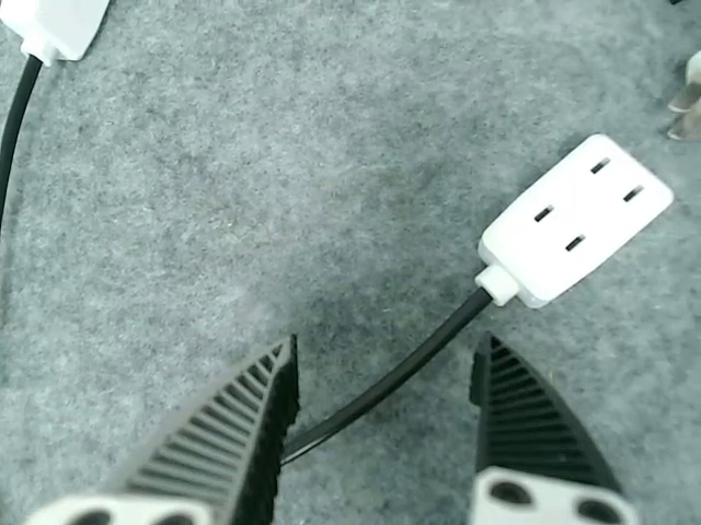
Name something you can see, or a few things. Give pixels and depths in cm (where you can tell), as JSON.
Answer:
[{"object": "white outlet block", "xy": [575, 219], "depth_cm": 14.4}, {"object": "black cord", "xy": [422, 357]}]

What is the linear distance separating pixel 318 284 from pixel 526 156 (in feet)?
0.281

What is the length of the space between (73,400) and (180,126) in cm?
11.0

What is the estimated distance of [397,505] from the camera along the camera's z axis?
5.93 inches

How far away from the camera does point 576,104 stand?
176 mm

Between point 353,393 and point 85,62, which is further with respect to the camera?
point 85,62

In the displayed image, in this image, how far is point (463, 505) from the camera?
0.148 meters

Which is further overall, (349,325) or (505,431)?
(349,325)

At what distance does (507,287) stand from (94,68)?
0.633 ft

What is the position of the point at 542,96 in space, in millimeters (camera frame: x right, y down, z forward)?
(70, -60, 179)

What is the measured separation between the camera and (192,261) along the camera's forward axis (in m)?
0.182

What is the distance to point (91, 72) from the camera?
0.700 ft

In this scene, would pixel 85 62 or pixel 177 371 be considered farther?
pixel 85 62

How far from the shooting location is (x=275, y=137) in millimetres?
191

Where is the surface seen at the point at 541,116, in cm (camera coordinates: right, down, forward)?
(6.9, -5.2, 17.7)

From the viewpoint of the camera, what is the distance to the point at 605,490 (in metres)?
0.076

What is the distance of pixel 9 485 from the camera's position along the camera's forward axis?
6.72 inches

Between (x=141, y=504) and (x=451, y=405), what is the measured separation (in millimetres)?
104
